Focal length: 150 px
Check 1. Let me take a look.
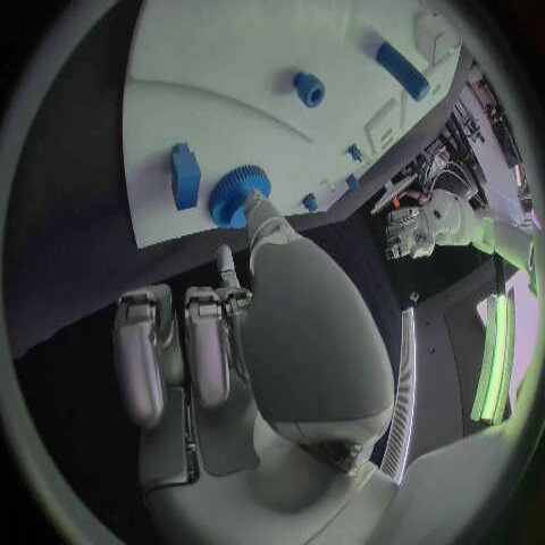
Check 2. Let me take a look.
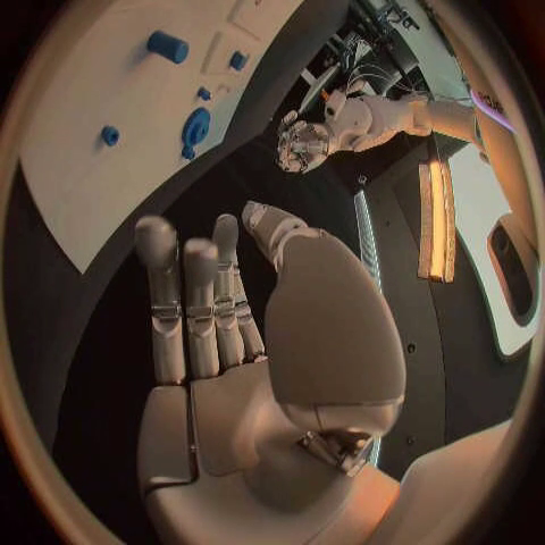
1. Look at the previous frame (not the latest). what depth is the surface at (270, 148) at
The camera's distance to the surface at (270, 148) comes out to 0.112 meters.
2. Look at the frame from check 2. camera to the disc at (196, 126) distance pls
The disc at (196, 126) has a depth from the camera of 0.190 meters.
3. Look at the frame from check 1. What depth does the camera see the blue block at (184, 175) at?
The blue block at (184, 175) has a depth from the camera of 0.063 meters.
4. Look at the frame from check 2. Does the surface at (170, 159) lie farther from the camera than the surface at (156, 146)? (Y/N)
Y
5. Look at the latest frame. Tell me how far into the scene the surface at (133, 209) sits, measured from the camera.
The surface at (133, 209) appears at a camera distance of 0.181 meters.
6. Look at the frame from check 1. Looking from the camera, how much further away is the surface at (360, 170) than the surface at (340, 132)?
The depth offset of the surface at (360, 170) relative to the surface at (340, 132) is 0.123 meters.
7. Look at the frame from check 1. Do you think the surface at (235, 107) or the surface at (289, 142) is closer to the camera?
The surface at (235, 107) and the surface at (289, 142) differ in depth, and the closer of them is the surface at (235, 107).
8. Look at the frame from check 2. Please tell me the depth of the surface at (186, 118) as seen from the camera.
Seen from the camera, the surface at (186, 118) lies at a depth of 0.171 meters.
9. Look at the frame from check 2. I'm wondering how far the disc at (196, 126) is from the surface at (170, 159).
Measured in 3D, the distance from the surface at (170, 159) to the disc at (196, 126) is 0.062 meters.
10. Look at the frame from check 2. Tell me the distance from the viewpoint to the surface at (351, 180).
Looking through the camera, the surface at (351, 180) is about 2.457 meters away.
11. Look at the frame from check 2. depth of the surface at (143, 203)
The picture puts the surface at (143, 203) at a depth of 0.206 meters.
